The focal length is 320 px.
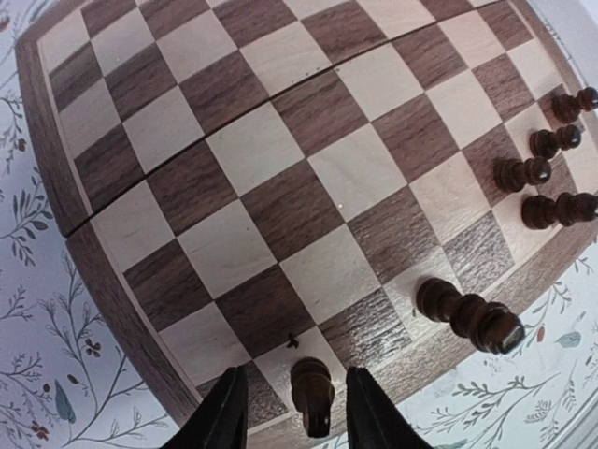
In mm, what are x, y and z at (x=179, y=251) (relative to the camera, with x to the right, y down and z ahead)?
(-47, 13, 123)

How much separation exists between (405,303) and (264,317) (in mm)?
58

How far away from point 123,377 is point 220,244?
10.7 cm

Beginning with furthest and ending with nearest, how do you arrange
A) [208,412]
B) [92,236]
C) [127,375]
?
[127,375]
[92,236]
[208,412]

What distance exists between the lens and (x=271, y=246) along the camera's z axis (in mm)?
123

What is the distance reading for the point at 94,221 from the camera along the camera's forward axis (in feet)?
0.402

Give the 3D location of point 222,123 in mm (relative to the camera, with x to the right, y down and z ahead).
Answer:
(-30, -39, 124)

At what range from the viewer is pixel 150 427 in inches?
5.77

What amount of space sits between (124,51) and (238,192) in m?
0.093

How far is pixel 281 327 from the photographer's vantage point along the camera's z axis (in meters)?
0.123

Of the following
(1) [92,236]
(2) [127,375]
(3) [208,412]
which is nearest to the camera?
(3) [208,412]

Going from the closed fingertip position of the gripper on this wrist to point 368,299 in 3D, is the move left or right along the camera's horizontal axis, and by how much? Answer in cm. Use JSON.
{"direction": "right", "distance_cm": 2.9}

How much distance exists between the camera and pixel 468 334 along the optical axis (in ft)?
0.275

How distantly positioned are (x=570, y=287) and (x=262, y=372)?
19.3cm

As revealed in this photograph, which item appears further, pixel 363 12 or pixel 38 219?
pixel 38 219

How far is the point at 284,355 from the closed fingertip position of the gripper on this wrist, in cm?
3.0

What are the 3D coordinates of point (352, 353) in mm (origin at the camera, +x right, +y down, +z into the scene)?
(23, 55, 123)

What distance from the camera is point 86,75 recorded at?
0.407 feet

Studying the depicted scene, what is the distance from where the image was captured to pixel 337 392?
0.123m

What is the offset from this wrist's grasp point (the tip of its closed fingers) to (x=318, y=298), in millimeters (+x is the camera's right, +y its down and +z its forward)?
(8, -21, 30)

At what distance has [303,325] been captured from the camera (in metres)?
0.123

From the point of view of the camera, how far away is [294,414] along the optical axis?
123 mm

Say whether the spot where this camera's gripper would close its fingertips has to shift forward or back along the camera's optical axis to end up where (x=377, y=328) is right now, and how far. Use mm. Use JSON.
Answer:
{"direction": "forward", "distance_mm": 30}

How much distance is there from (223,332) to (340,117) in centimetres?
10.0

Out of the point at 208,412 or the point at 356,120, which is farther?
the point at 356,120

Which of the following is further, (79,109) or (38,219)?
(38,219)

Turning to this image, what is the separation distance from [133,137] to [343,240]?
0.326ft
